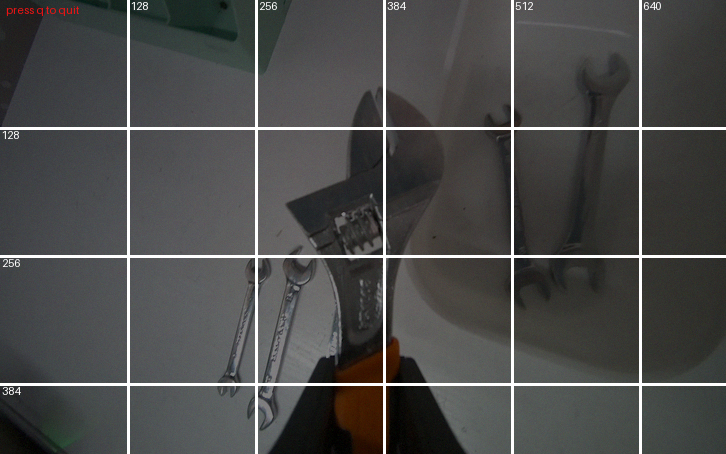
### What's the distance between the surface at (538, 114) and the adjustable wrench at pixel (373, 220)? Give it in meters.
Going straight from the surface at (538, 114) to the adjustable wrench at pixel (373, 220) covers 0.203 meters.

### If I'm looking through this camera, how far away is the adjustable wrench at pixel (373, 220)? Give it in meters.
Measured from the camera, the adjustable wrench at pixel (373, 220) is 0.084 meters away.

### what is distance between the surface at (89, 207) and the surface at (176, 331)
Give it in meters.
The estimated distance from the surface at (176, 331) to the surface at (89, 207) is 0.177 meters.

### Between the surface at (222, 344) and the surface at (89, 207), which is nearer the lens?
Of the surface at (89, 207) and the surface at (222, 344), nearest the camera position is the surface at (222, 344).

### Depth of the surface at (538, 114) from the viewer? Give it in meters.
The depth at the surface at (538, 114) is 0.207 meters.

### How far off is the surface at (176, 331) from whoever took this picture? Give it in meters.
The estimated depth of the surface at (176, 331) from the camera is 0.254 meters.

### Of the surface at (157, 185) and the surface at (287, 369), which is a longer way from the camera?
Looking at the surface at (157, 185) and the surface at (287, 369), the one further back is the surface at (157, 185).

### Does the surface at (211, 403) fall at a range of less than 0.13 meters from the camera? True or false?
False.

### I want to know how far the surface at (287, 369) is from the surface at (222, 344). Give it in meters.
From the surface at (287, 369) to the surface at (222, 344) it is 0.069 meters.

